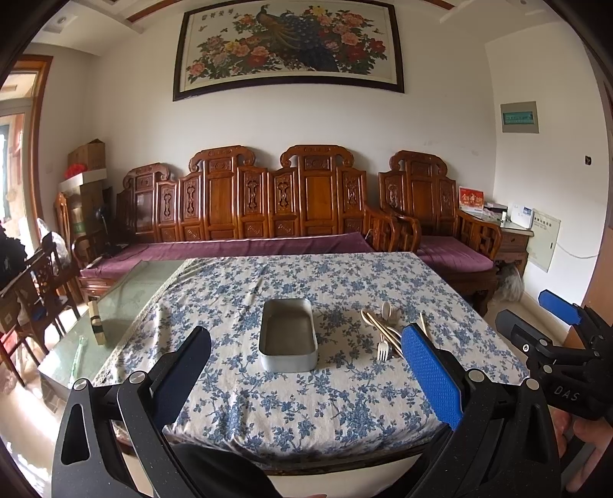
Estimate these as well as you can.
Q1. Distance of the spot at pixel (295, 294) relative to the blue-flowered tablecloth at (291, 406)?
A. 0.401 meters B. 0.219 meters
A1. A. 0.401 meters

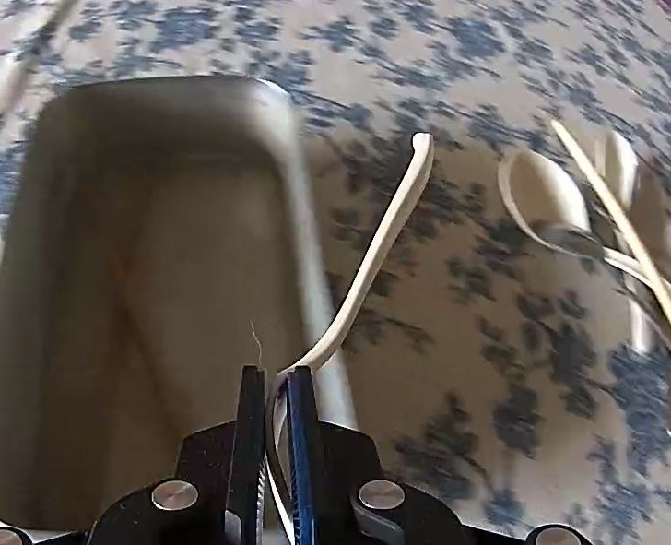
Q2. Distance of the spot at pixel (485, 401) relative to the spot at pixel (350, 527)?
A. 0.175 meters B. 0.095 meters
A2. A. 0.175 meters

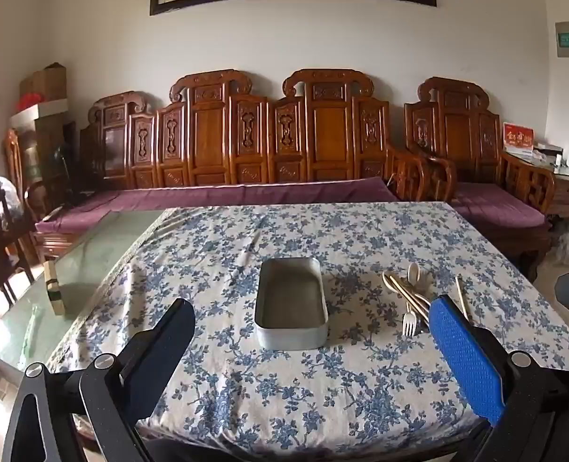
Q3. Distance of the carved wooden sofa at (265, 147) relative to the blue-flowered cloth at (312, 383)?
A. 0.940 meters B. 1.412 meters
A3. B. 1.412 meters

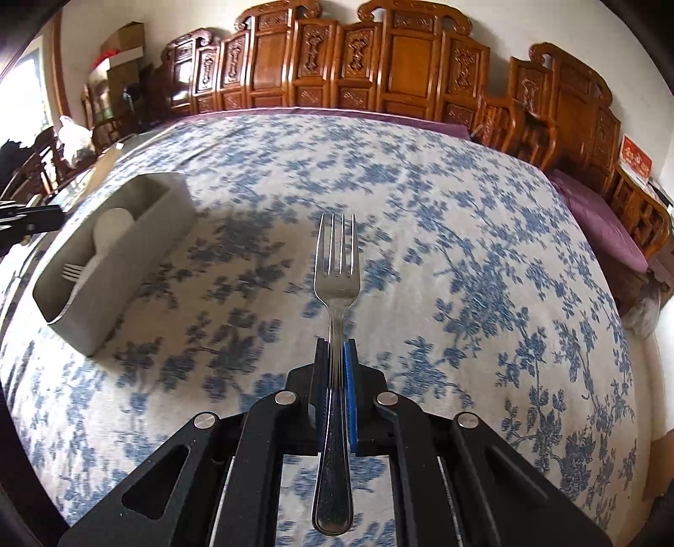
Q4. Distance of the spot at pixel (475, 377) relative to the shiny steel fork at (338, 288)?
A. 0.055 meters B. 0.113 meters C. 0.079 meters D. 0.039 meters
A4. B. 0.113 meters

